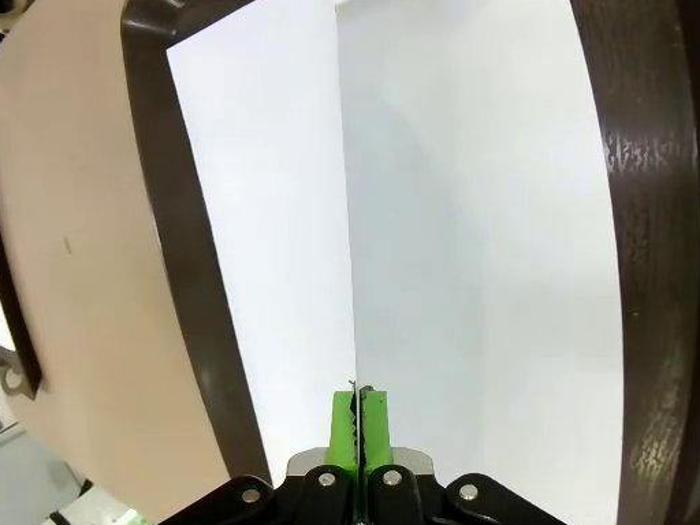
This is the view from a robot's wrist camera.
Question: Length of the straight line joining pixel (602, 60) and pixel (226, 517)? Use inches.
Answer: 6.8 in.

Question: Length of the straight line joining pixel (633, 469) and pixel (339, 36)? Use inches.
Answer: 9.0 in.

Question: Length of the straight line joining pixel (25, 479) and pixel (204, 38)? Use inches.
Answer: 195.3 in.

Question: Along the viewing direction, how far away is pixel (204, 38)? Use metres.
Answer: 0.238 m.

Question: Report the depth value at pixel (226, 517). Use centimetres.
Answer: 8.8 cm.

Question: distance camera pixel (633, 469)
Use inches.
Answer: 6.9 in.

